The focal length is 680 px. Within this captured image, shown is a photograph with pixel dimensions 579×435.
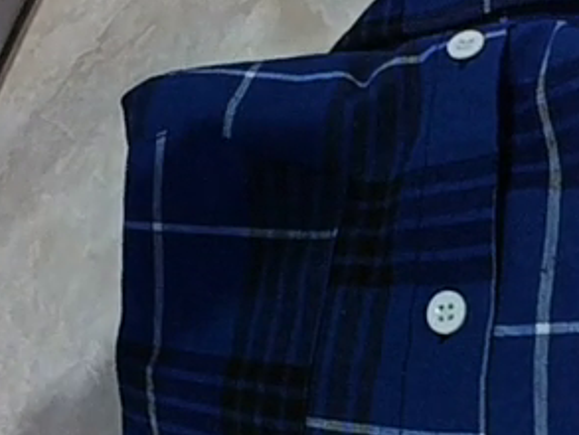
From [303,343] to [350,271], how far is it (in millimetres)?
27

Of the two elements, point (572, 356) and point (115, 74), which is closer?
point (572, 356)

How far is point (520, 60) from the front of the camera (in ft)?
0.662

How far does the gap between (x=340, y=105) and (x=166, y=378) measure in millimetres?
115

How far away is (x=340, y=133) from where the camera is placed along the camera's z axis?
8.95 inches

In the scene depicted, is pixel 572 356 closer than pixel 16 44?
Yes

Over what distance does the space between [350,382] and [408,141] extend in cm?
7.9

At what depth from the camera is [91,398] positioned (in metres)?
0.357

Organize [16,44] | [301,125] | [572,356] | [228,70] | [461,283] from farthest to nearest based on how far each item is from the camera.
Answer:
1. [16,44]
2. [228,70]
3. [301,125]
4. [461,283]
5. [572,356]

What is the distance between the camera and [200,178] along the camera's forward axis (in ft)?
0.803

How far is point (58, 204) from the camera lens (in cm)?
42.6

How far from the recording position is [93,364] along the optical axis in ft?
1.191

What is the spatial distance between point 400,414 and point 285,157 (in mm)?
97

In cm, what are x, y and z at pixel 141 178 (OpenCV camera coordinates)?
(-5.7, -1.5, 25.4)

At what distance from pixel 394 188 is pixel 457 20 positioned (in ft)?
0.367

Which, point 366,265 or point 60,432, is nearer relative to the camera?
point 366,265

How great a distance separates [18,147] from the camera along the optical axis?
1.567ft

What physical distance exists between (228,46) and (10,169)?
20.2cm

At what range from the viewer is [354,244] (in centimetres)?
21.6

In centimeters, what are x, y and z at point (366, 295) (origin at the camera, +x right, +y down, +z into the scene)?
(2.4, 2.4, 20.6)

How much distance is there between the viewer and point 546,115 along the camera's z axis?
18.9 cm

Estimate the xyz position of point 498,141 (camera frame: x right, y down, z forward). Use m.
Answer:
(0.064, -0.024, 0.199)

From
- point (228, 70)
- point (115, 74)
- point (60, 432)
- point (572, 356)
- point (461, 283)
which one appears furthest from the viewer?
point (115, 74)
